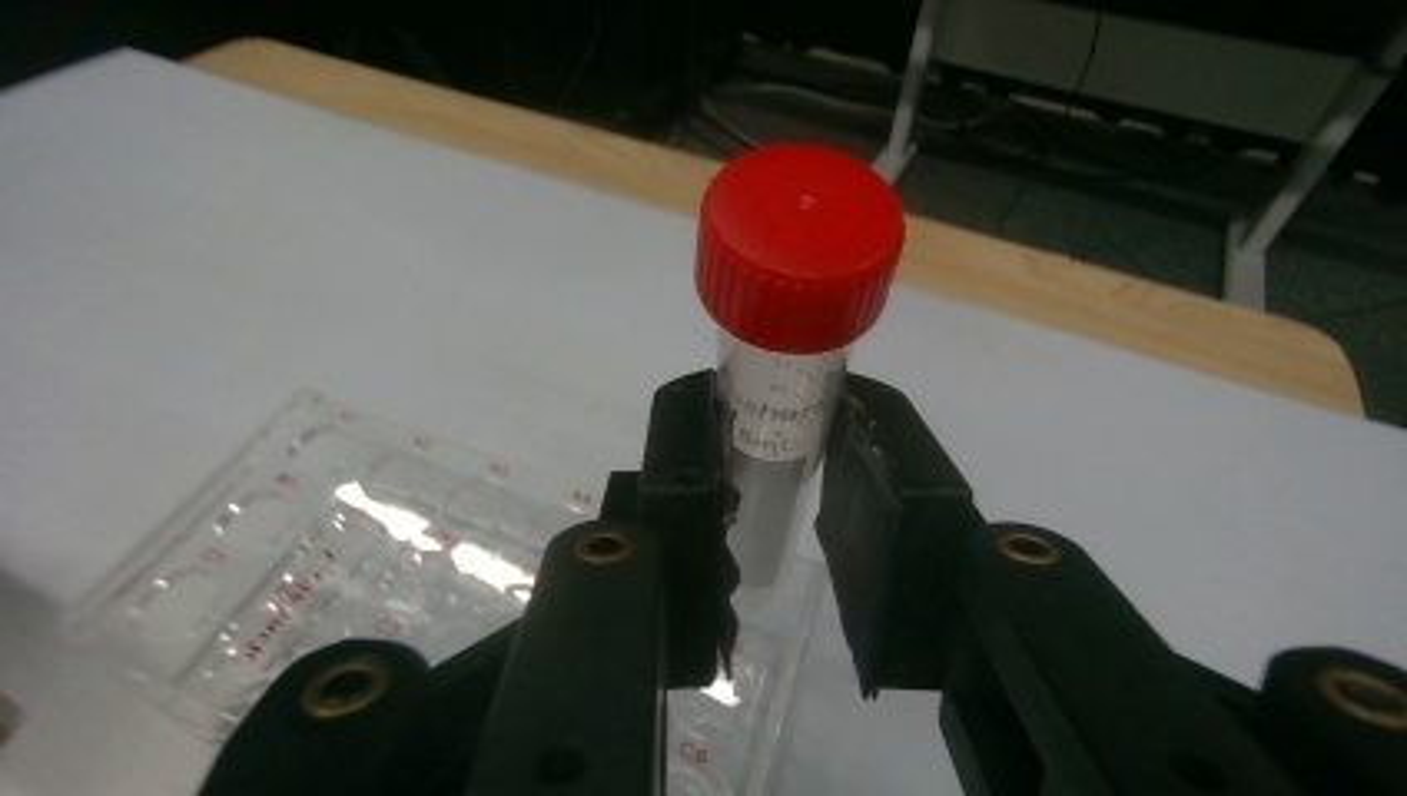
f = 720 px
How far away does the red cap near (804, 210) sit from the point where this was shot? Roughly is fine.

~6 centimeters

